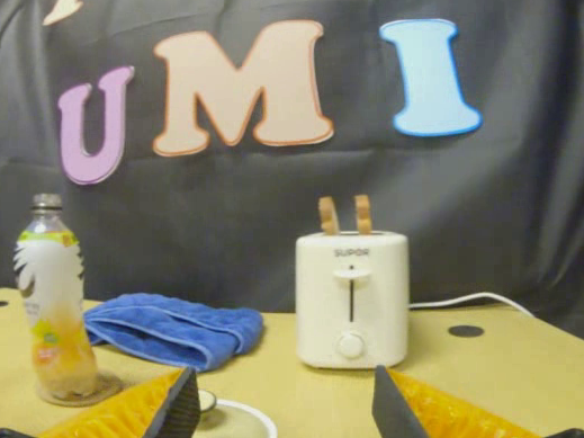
From the viewpoint of this photo, point column 365, row 187 is 72.5 cm away.
The vector from point column 275, row 374 to point column 44, row 337 has a length of 26.5 cm.
When point column 275, row 374 and point column 305, row 431 are compared by camera distance, the farther is point column 275, row 374.
A string stretched from point column 423, row 151 to point column 117, row 416 would measure 72.1 cm.
